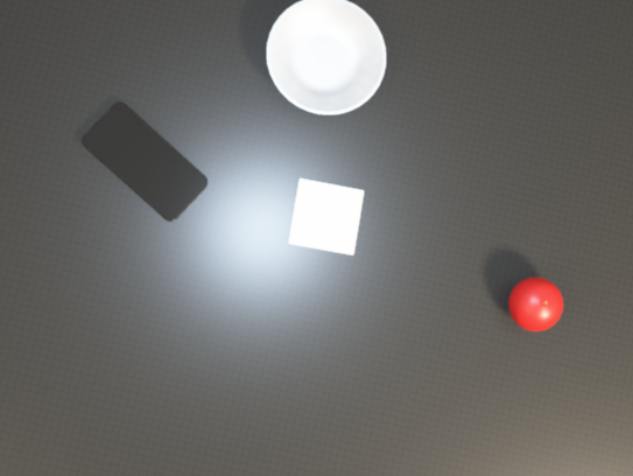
Can you tell how far the tile @ 325,217 is from the camera?
roughly 1.31 m
Camera distance of the bowl @ 325,55?
roughly 1.33 m
How far is the phone @ 145,161 from where the picture was taken?
roughly 1.29 m
